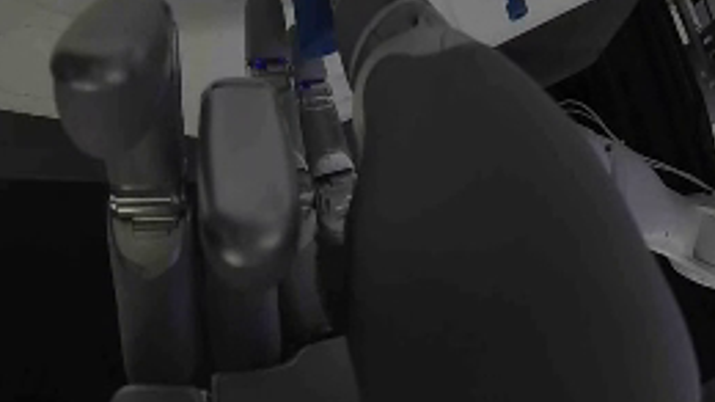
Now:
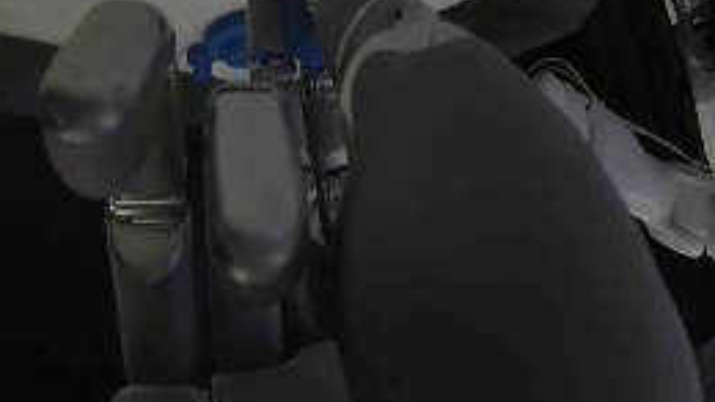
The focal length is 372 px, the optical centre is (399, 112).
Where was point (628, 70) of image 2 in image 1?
[642, 97]
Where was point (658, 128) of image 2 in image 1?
[678, 161]
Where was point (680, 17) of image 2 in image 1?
[691, 37]
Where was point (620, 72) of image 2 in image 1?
[634, 100]
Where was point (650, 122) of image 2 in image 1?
[670, 156]
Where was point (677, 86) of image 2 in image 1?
[693, 110]
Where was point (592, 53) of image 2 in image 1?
[606, 83]
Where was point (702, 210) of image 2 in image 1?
out of view
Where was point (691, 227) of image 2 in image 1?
out of view
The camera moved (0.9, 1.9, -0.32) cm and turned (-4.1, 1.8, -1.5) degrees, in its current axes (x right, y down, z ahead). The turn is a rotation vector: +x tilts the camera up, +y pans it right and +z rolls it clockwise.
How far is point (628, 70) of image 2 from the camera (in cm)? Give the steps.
In image 1: (642, 97)
Lens distortion: too large to triangulate
Depth by eye ≈ 121.9 cm
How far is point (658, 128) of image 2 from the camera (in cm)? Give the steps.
In image 1: (678, 161)
Lens distortion: too large to triangulate
Depth by eye ≈ 117.2 cm
